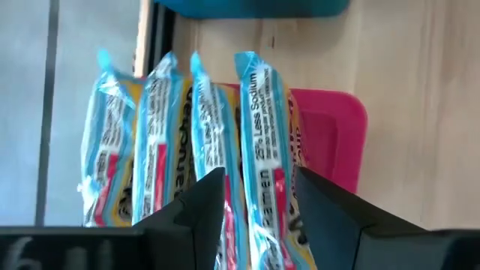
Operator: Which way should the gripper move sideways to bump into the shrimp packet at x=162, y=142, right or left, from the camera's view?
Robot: left
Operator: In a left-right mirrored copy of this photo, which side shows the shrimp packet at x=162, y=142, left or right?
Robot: right
